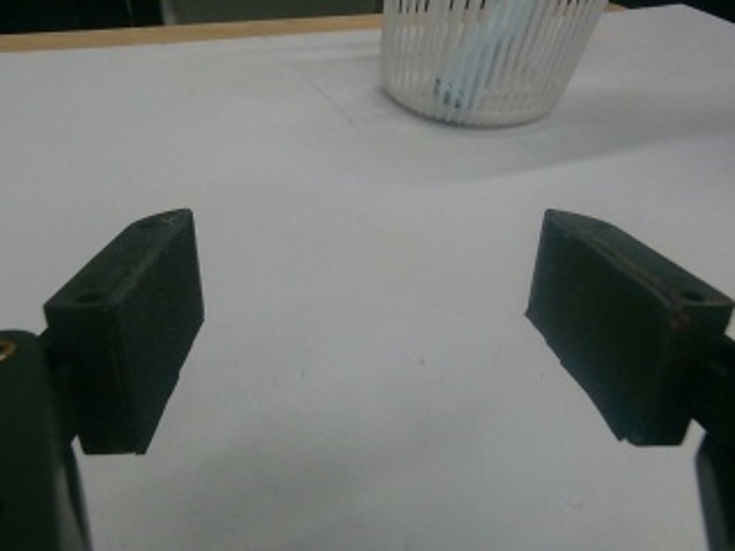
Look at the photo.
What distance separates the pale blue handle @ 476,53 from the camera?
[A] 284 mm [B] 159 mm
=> [A] 284 mm
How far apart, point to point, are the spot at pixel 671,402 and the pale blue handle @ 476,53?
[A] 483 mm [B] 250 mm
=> [B] 250 mm
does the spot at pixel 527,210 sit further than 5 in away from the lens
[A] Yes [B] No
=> [A] Yes
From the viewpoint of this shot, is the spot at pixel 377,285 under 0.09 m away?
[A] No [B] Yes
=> [A] No
